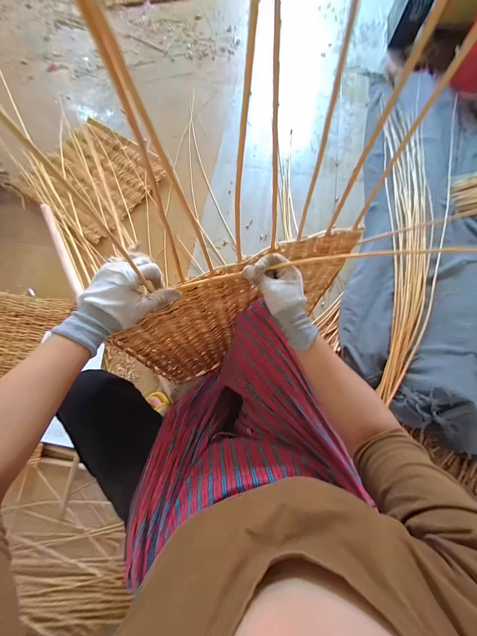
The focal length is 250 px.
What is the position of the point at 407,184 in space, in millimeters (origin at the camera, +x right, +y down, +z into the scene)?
(694, -548, 1008)

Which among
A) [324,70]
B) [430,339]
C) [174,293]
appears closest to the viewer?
[174,293]

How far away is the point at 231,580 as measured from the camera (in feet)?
0.632

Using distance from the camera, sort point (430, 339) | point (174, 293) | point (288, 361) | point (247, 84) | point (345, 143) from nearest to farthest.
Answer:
point (247, 84) → point (174, 293) → point (288, 361) → point (430, 339) → point (345, 143)

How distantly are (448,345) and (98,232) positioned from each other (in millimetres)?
1360

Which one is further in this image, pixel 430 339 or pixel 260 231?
pixel 260 231

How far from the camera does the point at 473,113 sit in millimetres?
1181

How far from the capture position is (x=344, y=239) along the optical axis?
478mm

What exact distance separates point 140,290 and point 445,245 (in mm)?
1081

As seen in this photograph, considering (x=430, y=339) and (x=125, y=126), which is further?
(x=125, y=126)

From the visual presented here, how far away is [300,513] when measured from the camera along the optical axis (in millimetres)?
239

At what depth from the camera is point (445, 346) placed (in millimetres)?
773

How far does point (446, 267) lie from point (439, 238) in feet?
0.361

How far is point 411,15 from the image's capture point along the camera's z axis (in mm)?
1227

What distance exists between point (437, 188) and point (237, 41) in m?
1.421

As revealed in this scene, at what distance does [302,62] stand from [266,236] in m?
1.193

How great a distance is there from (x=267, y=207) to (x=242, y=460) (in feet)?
3.274

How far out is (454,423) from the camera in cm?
64.6

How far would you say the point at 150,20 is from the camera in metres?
1.436

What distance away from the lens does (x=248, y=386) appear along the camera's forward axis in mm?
528

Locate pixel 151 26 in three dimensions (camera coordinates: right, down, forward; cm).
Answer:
(-50.2, -169.0, 142.3)

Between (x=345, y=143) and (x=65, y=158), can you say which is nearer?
(x=65, y=158)

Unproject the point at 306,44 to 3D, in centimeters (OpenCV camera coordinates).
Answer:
(40.3, -162.6, 146.3)
